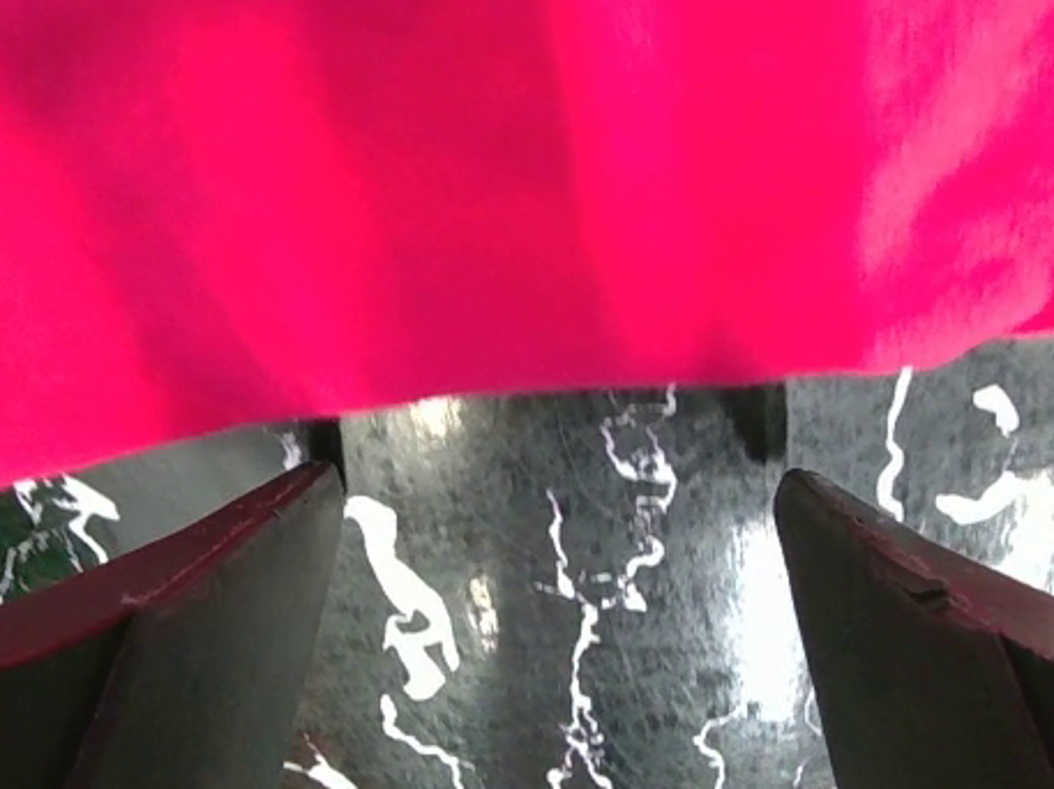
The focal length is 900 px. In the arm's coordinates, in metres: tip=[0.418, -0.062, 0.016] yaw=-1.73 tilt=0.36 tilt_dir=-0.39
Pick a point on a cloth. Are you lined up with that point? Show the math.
Cloth: at (231, 118)
Where the gripper would land: (552, 474)
Error right in the picture ≈ -0.040 m
Error up in the picture ≈ 0.064 m
Picture right, in the arm's axes = (cos(yaw), sin(yaw)) = (cos(-1.73), sin(-1.73)) = (-0.159, -0.987)
Picture up, in the arm's axes = (-sin(yaw), cos(yaw)) = (0.987, -0.159)
Move = error right * picture right + error up * picture up = -0.040 * (-0.159, -0.987) + 0.064 * (0.987, -0.159) = (0.070, 0.029) m
New position = tip + move = (0.418, -0.062) + (0.070, 0.029) = (0.488, -0.033) m
Length of the move = sqrt(0.070^2 + 0.029^2) = 0.076 m
Lined up (within 0.02 m)? 0.076 >= 0.02, so no
